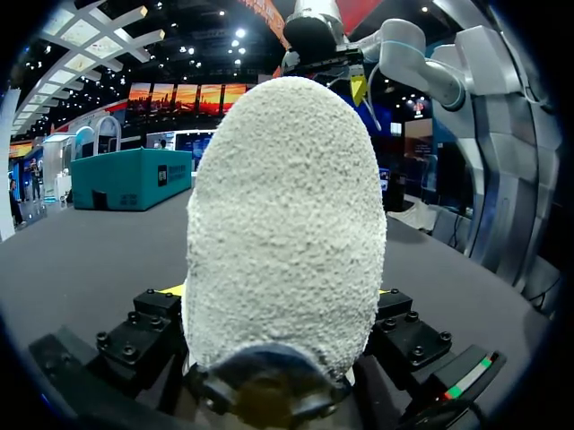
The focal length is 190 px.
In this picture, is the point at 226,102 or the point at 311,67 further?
the point at 226,102

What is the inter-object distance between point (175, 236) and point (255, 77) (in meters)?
6.162

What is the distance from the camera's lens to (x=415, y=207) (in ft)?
5.761

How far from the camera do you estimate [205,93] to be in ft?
14.760

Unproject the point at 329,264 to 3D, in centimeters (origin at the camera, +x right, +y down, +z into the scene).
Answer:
(1.3, 1.4, 5.0)

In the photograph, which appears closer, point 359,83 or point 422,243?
point 359,83

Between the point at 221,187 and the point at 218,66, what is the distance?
6.454m

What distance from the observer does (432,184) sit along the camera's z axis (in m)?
1.643

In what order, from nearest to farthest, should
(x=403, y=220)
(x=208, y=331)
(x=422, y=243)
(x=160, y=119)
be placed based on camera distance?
(x=208, y=331)
(x=422, y=243)
(x=403, y=220)
(x=160, y=119)

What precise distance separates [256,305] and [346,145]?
5.4 centimetres

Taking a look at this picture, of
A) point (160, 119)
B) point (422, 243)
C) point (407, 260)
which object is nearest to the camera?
point (407, 260)

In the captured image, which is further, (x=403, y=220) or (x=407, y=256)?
(x=403, y=220)

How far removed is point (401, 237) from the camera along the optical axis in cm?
30.1

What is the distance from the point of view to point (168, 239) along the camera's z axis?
236 millimetres

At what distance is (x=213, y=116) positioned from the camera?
4.754m

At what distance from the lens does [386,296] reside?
0.239 ft

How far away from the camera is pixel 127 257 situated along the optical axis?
6.71 inches

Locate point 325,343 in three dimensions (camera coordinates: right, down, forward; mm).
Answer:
(13, 39, 47)

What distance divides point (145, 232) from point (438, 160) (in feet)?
4.923

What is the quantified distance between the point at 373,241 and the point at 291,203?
28 mm

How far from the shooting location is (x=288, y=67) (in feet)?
0.797

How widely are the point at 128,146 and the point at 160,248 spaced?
6.379 metres

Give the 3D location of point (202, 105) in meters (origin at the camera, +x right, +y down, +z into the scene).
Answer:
(-2.306, -3.213, 4.571)
